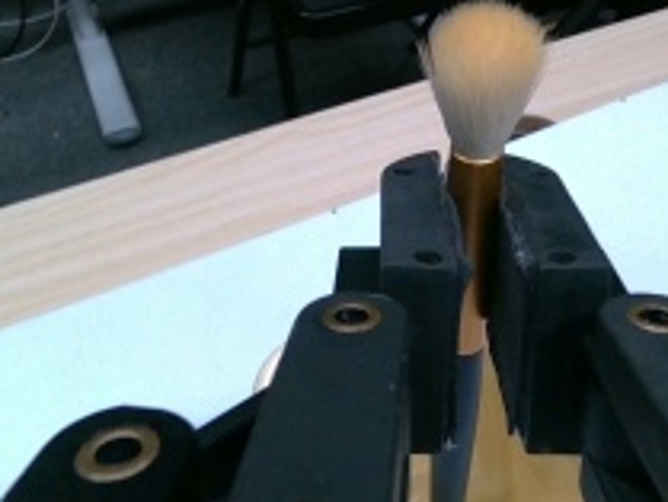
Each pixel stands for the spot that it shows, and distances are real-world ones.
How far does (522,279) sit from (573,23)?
4.963ft

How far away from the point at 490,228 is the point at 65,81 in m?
1.581

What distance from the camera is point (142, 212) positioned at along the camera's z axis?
1.312 ft

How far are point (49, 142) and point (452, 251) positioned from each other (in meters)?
1.444

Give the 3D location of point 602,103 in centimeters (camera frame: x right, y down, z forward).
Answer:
(18.4, -10.0, 45.2)

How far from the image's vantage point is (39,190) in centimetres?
132.0

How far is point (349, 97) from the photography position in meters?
1.458

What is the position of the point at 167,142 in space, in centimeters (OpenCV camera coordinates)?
(-31.8, -21.3, 138.9)

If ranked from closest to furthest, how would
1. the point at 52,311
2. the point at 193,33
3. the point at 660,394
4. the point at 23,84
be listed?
the point at 660,394 → the point at 52,311 → the point at 23,84 → the point at 193,33

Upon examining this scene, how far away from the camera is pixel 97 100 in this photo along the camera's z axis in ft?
4.652

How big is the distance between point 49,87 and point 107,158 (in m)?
0.278

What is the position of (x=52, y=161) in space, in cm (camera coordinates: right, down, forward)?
(-52.1, -17.0, 136.4)

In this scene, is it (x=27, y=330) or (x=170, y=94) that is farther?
(x=170, y=94)

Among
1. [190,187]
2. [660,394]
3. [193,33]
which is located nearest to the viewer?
[660,394]

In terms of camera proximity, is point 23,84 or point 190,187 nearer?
point 190,187

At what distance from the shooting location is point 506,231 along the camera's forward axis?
0.092 m

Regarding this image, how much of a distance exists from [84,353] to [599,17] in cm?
146.2

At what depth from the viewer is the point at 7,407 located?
0.995 feet

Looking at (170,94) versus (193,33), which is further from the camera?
(193,33)

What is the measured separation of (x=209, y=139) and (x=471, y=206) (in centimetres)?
133.7

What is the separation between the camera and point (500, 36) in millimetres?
89

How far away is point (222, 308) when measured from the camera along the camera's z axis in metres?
0.330

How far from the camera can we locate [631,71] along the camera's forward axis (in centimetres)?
47.4
